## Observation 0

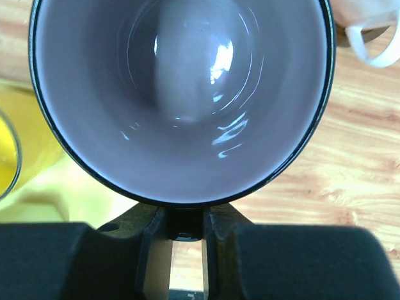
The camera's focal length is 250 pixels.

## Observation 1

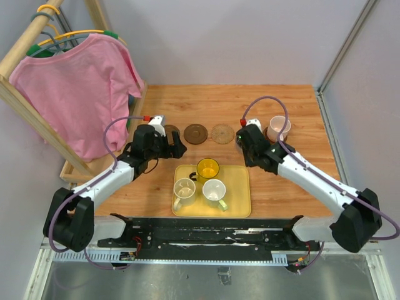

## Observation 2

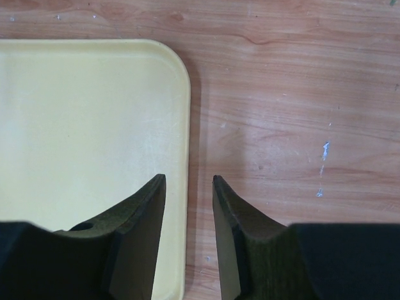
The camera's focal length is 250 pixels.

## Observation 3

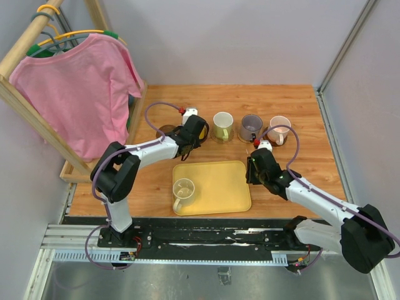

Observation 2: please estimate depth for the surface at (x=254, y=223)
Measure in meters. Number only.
0.078
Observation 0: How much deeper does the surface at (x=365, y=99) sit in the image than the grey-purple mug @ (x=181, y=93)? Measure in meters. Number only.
0.151
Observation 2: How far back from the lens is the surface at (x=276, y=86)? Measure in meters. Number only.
0.176
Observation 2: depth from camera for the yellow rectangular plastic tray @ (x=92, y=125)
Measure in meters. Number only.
0.196
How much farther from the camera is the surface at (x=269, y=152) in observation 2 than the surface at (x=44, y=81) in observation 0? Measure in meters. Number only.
0.110
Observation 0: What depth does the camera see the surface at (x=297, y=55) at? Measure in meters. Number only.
0.087
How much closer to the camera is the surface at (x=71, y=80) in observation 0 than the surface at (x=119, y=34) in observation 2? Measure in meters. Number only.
0.100
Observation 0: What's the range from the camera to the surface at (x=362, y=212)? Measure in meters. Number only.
0.318
